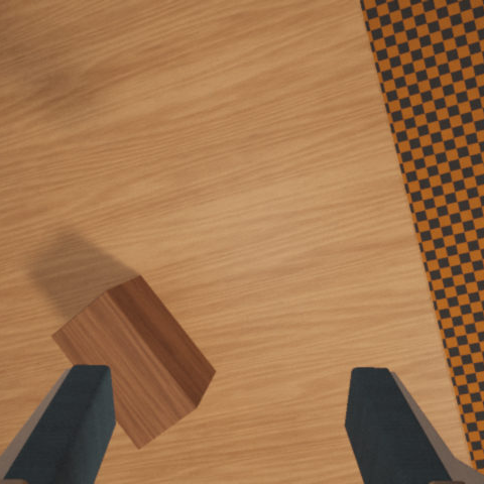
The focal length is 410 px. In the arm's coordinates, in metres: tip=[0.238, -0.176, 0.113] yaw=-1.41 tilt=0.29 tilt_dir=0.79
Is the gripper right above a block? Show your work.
Block: at (139, 358)
Going straight down, the gripper lands at: (276, 277)
Error right in the image ≈ -0.074 m
Error up in the image ≈ -0.040 m
Image right, in the arm's axes = (cos(yaw), sin(yaw)) = (cos(-1.41), sin(-1.41)) = (0.160, -0.987)
Image up, in the arm's axes = (-sin(yaw), cos(yaw)) = (0.987, 0.160)
Move = error right · image right + error up · image up = -0.074 · (0.160, -0.987) + (-0.040) · (0.987, 0.160) = (-0.051, 0.067) m
Target = tip + move = (0.238, -0.176) + (-0.051, 0.067) = (0.187, -0.109) m
Length of the move = √((-0.051)² + 0.067²) = 0.084 m
Lined up (within 0.02 m)? 0.084 ≥ 0.02, so no
